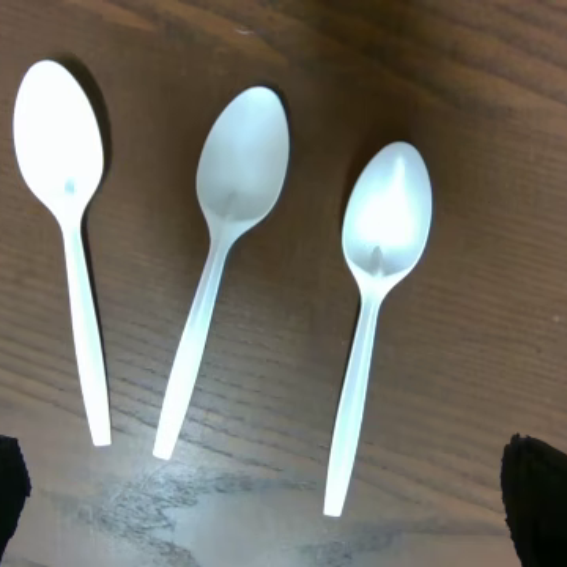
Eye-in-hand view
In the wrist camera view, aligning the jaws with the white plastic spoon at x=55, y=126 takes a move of 9 cm to the left and 4 cm up.
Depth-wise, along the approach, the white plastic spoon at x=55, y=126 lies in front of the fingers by 16 cm.
